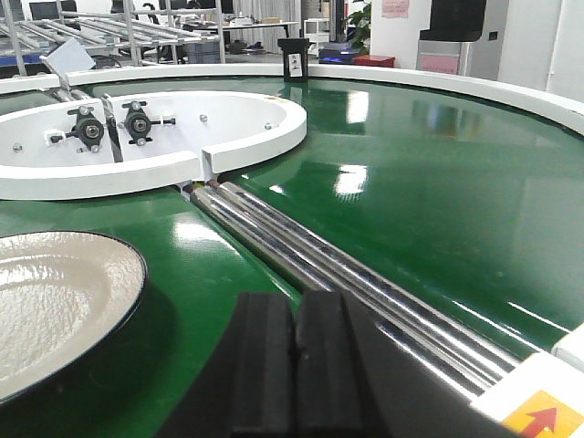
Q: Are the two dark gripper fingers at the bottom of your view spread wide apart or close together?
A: They are close together, with hardly any gap between them.
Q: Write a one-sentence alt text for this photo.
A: A wrist-camera view over a shiny green surface with curved white walls, a set of parallel metal rails and a pale round object at the left.
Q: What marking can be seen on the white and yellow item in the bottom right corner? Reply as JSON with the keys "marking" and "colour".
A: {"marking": "arrow", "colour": "red"}
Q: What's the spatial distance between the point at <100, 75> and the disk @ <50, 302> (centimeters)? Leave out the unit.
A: 130.6
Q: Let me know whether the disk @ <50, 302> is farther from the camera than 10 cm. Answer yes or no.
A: Yes.
